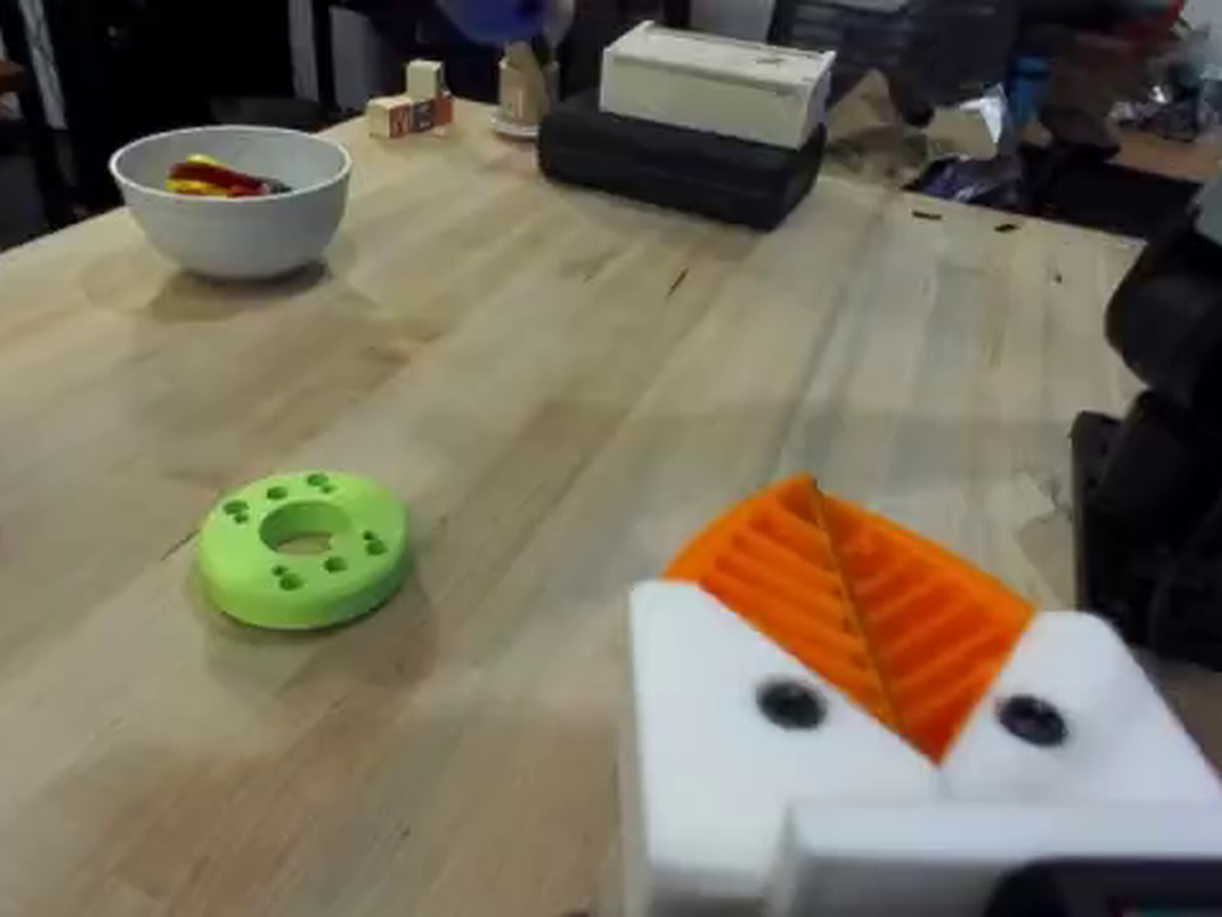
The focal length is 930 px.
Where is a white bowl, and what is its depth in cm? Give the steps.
Pixel: (232, 238)
Opposite edges: (126, 202), (344, 202)
Size in pixels = 344 - 126 = 218 px
True size ≈ 13.2 cm
Distance from the camera = focal length · true size / size in pixels = 930 · 13.2 / 218 = 56.3 cm
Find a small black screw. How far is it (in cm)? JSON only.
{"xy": [787, 701], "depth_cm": 12.4}
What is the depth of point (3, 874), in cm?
28.7
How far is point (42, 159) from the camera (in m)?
2.549
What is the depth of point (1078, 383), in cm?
61.3
